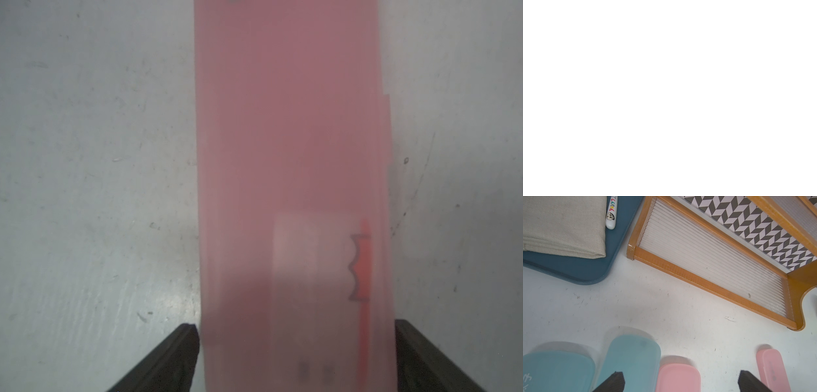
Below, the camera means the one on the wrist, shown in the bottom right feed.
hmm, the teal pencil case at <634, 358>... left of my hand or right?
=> left
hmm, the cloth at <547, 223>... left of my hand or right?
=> left
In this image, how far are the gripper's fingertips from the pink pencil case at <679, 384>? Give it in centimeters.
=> about 13.4 cm
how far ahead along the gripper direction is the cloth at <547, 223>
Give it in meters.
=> about 0.150 m
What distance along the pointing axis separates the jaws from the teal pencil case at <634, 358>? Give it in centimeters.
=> about 7.0 cm
